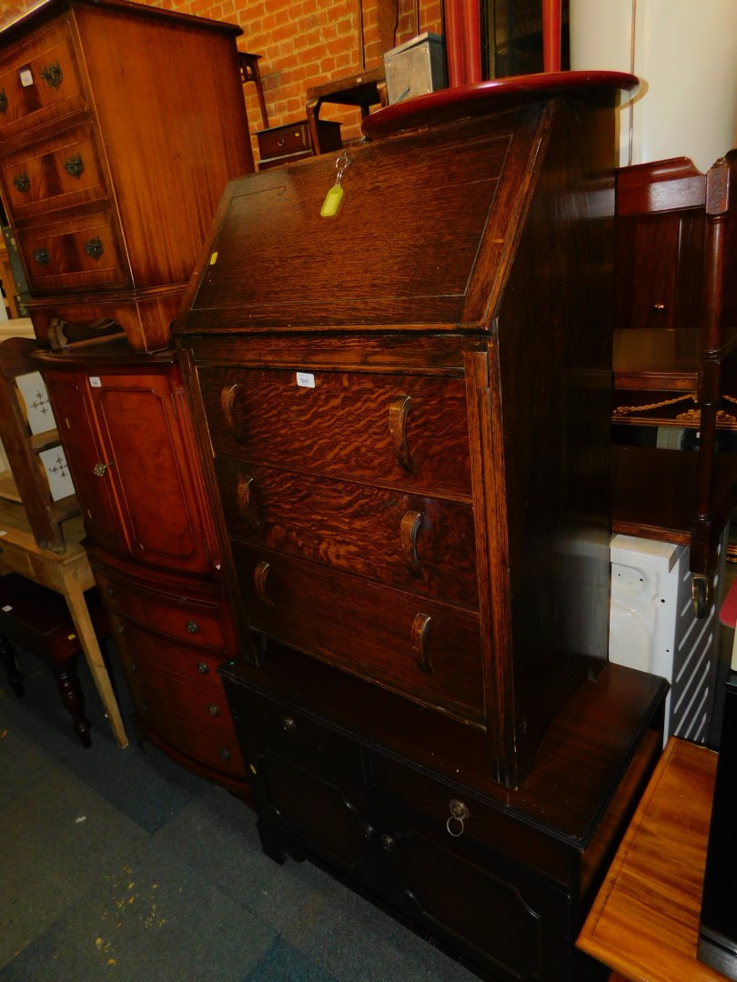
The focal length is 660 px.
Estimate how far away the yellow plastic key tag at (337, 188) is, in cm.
115.2
